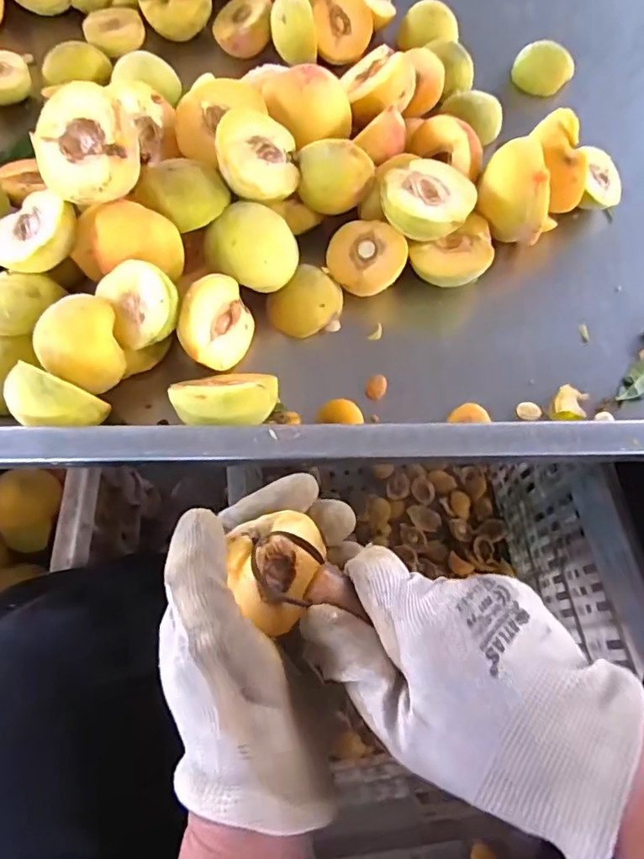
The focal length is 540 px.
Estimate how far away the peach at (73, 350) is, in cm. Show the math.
Edge pixels: (93, 295), (93, 395)
Physical span ≈ 6.2 cm
Apparent span = 395 - 295 = 100 px
Depth = focal length × physical span / apparent span = 540 × 6.2 / 100 = 33.5 cm
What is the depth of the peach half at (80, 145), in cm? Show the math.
Edge pixels: (86, 81), (86, 207)
Physical span ≈ 8.1 cm
Apparent span = 207 - 81 = 126 px
Depth = focal length × physical span / apparent span = 540 × 8.1 / 126 = 34.7 cm
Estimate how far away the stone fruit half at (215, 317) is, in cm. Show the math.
Edge pixels: (216, 273), (216, 372)
Physical span ≈ 6.7 cm
Apparent span = 372 - 273 = 99 px
Depth = focal length × physical span / apparent span = 540 × 6.7 / 99 = 36.5 cm
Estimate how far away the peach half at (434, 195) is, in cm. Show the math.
Edge pixels: (380, 200), (477, 200)
Physical span ≈ 6.9 cm
Apparent span = 477 - 380 = 97 px
Depth = focal length × physical span / apparent span = 540 × 6.9 / 97 = 38.4 cm
